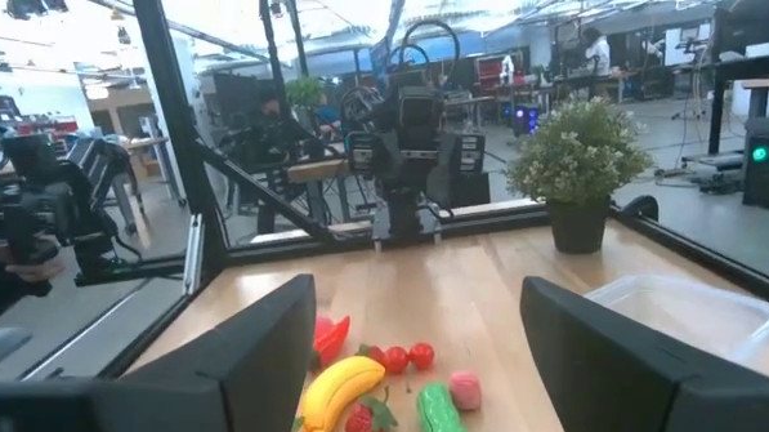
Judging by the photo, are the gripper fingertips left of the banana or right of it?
right
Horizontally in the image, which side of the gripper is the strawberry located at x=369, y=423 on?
left
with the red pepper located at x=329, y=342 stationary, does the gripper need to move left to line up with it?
Yes
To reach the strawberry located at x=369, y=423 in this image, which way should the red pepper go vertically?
down
